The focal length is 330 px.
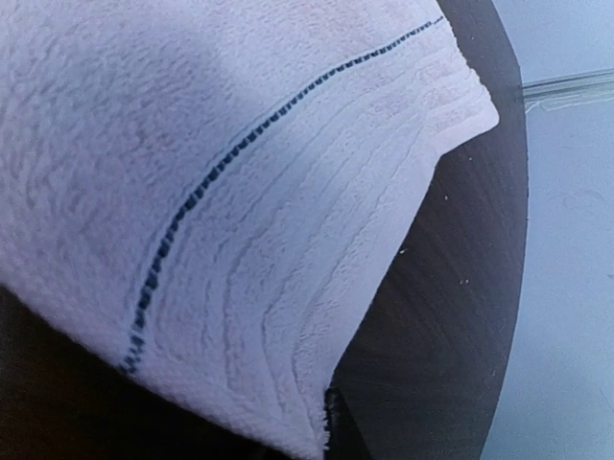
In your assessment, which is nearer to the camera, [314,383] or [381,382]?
[314,383]

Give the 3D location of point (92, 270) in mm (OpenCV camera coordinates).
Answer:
(-44, 9, 55)

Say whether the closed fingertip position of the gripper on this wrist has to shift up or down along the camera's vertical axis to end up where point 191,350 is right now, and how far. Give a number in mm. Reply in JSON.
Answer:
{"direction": "up", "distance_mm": 26}

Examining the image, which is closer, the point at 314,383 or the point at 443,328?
the point at 314,383

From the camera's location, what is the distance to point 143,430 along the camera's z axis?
6.0cm

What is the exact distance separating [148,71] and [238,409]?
86 millimetres

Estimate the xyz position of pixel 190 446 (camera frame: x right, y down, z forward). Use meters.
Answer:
(-0.031, 0.056, 0.067)

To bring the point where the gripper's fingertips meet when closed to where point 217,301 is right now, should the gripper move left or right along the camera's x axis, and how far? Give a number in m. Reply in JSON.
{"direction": "left", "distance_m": 0.025}

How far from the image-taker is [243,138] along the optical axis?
8.4 cm

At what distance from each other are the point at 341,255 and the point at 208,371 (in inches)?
2.31

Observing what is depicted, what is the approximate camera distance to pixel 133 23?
59 millimetres

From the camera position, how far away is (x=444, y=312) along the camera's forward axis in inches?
6.78

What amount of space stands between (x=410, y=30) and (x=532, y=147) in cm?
50.4

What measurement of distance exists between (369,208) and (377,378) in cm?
7.1

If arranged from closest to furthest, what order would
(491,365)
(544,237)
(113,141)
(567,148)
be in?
(113,141) < (491,365) < (544,237) < (567,148)

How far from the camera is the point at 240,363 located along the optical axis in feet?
0.258

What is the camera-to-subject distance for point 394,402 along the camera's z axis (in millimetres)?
136

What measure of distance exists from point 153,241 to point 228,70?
50 millimetres

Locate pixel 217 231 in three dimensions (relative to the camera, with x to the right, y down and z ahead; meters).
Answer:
(-0.023, 0.001, 0.079)

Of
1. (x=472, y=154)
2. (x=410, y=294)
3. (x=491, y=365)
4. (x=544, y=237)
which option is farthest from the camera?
(x=544, y=237)

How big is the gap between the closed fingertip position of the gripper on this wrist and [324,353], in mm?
18

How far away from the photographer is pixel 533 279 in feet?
1.278

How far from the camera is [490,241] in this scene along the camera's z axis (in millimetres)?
240

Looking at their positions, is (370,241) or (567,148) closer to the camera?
(370,241)

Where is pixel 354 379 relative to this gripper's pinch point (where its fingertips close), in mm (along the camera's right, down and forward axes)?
(15, 4, 23)

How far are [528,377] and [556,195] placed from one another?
0.293m

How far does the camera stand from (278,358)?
8.9cm
